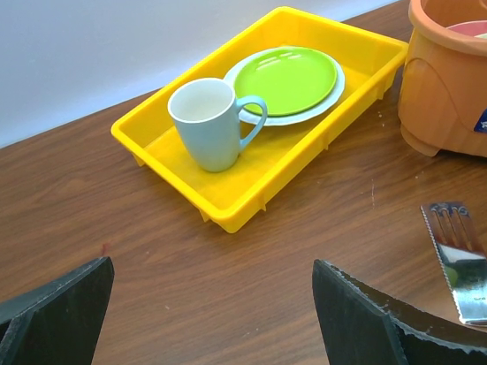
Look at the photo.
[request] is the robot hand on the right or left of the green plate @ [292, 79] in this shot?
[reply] left
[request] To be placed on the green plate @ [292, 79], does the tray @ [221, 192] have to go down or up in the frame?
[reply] up
